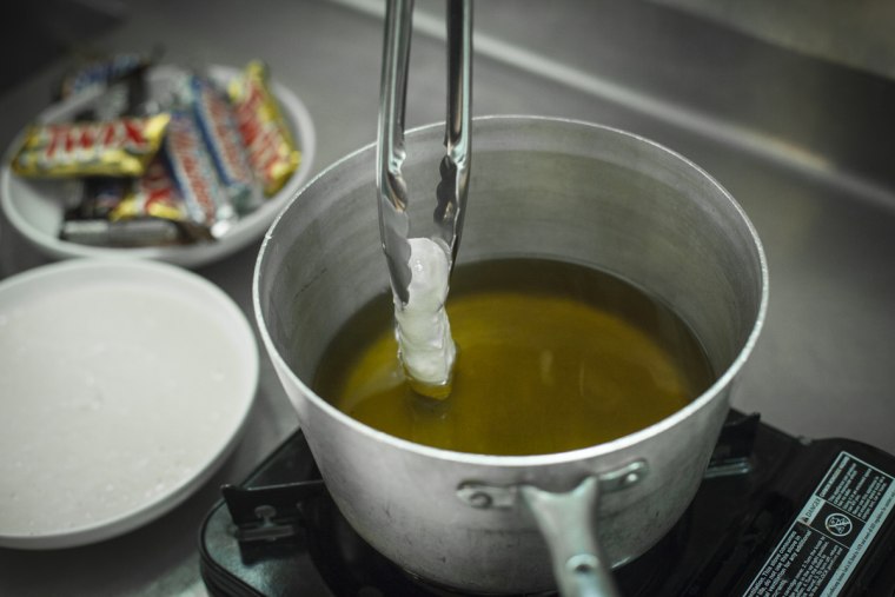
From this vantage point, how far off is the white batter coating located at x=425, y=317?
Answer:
59.8 centimetres
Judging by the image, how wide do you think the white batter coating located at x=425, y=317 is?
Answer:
2.2 centimetres
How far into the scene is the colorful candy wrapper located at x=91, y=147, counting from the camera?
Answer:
84.8 centimetres
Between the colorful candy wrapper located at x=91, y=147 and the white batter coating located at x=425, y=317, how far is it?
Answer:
33.8 centimetres
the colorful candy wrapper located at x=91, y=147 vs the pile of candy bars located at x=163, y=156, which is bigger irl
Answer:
The pile of candy bars
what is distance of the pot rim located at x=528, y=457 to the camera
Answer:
49.3 centimetres
